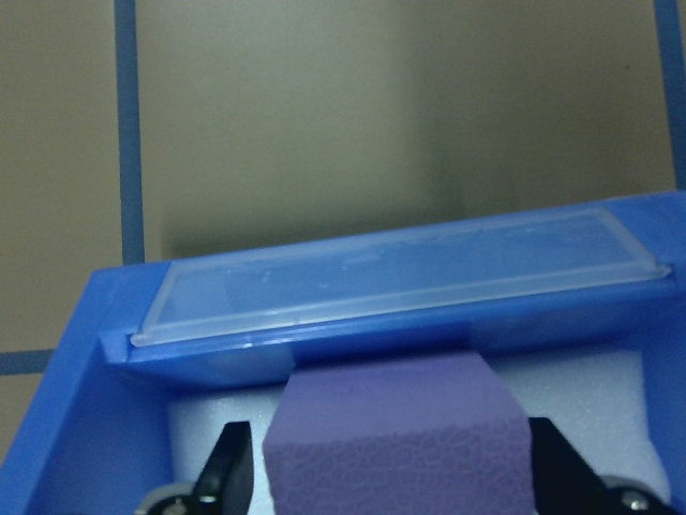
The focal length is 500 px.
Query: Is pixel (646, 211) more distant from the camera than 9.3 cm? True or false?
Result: True
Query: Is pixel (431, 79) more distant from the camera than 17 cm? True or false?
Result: True
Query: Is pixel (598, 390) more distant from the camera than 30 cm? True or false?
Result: False
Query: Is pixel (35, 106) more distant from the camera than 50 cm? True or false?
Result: False
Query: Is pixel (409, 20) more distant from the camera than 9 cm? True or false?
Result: True
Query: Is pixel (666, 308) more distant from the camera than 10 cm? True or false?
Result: True
